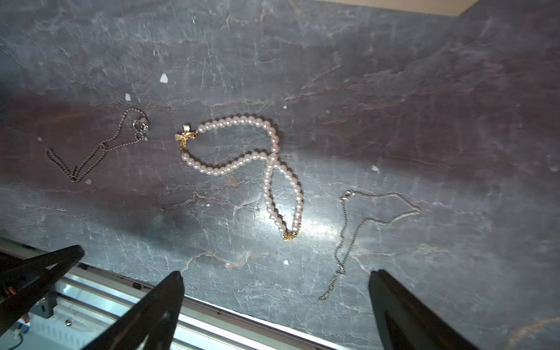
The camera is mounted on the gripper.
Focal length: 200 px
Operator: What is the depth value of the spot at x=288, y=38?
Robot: Approximately 169 mm.
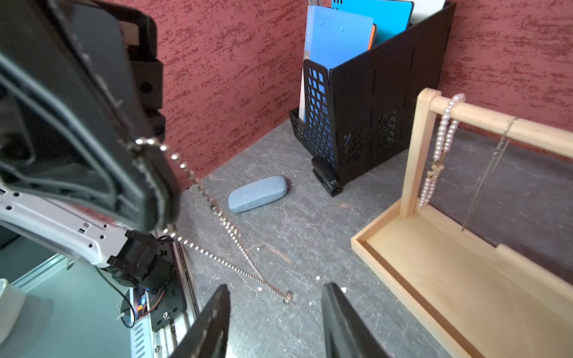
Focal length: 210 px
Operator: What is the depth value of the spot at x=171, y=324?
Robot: Approximately 417 mm.
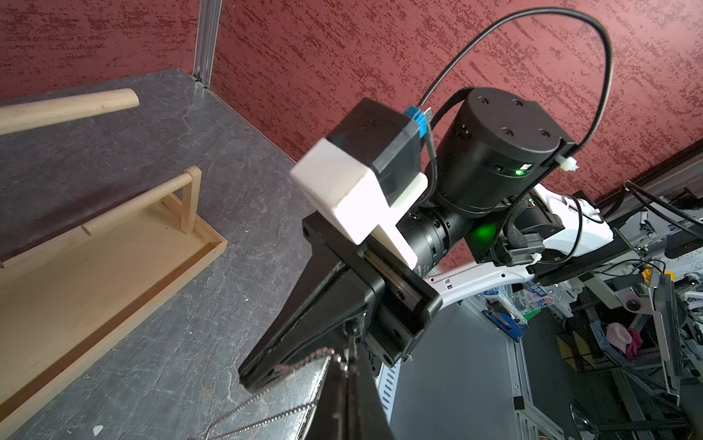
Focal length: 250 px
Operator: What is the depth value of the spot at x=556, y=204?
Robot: Approximately 279 mm.
